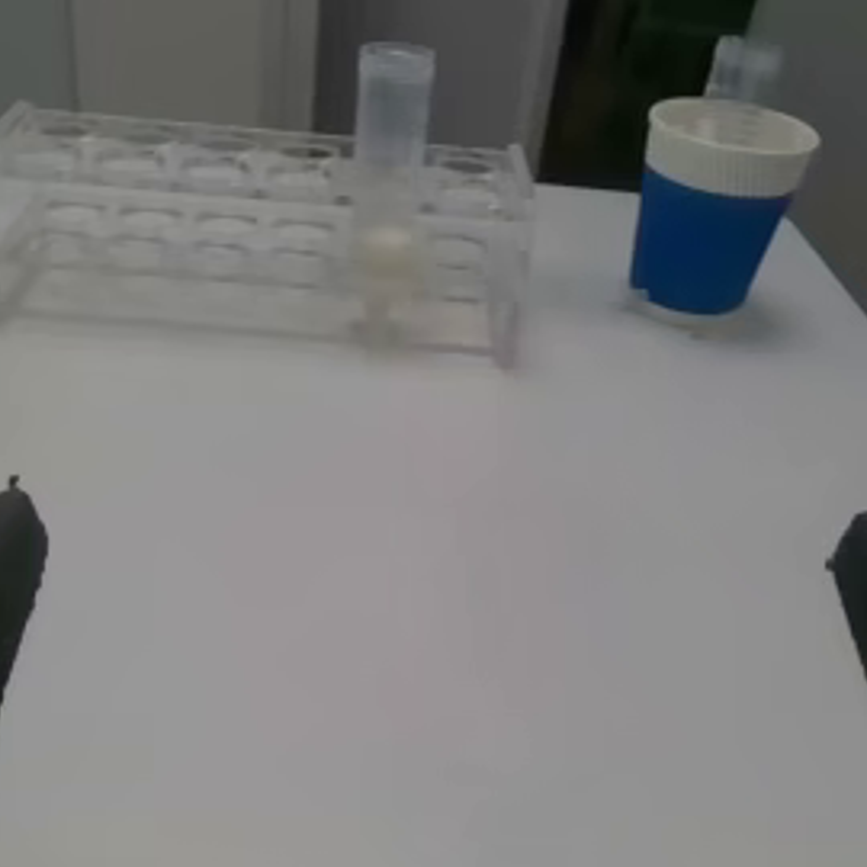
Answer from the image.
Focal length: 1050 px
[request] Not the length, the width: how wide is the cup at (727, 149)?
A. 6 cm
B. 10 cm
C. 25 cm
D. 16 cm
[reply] A.
